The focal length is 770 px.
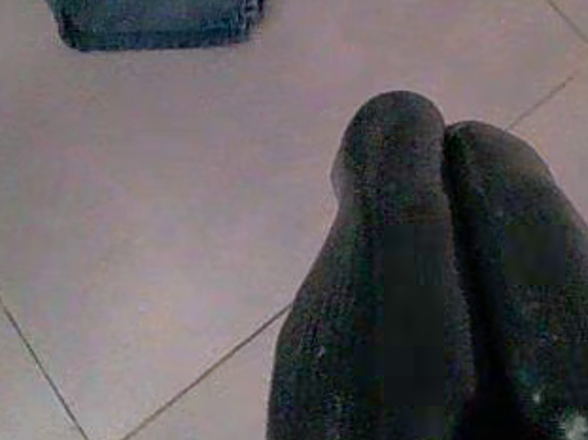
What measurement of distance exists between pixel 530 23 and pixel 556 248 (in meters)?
0.724

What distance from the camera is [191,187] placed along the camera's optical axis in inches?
28.62

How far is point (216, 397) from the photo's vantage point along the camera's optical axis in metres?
0.698

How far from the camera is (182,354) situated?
704 millimetres

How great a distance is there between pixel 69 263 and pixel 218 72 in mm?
226

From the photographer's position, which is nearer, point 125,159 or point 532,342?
point 532,342

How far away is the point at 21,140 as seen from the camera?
0.744 m

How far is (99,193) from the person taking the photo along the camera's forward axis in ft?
2.399

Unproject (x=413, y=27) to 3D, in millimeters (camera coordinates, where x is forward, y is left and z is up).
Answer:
(741, -118, 191)

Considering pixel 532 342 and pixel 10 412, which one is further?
pixel 10 412

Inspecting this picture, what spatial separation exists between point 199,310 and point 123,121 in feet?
0.637

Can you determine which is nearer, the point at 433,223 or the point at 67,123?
the point at 433,223

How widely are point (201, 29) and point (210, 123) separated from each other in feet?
0.315

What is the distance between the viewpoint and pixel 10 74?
754mm

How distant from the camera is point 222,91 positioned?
742 millimetres

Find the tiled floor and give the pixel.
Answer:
(288,153)

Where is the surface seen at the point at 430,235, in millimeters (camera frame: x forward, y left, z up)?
(68, -12, -1)

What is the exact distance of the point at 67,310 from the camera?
28.28 inches
